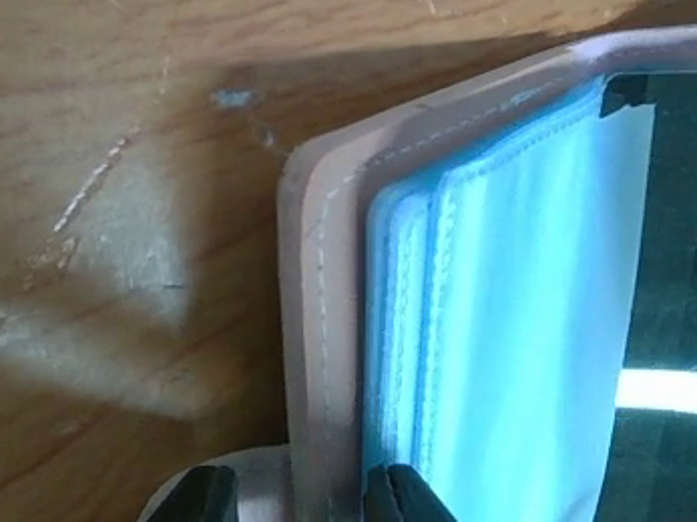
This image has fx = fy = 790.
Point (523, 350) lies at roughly 4.5 in from the camera.
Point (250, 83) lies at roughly 3.2 in from the camera.
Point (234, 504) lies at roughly 3.5 in from the camera.
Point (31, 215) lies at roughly 2.8 in from the camera.
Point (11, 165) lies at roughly 2.6 in from the camera.
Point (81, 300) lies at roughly 3.0 in from the camera.
